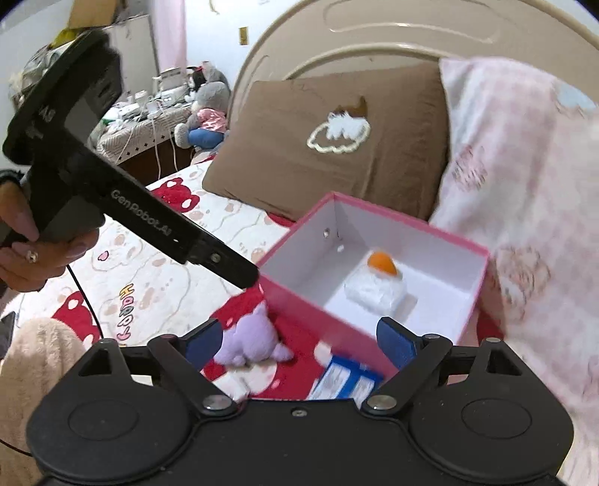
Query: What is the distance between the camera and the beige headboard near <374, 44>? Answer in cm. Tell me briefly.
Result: 42.3 cm, roughly.
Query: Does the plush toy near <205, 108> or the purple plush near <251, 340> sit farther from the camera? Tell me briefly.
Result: Farther: the plush toy
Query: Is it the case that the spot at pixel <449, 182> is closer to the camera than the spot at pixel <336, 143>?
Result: Yes.
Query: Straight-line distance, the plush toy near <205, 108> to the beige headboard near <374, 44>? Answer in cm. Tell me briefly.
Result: About 91.3 cm.
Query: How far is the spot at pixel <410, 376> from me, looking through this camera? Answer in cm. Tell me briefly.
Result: About 6.6 cm.
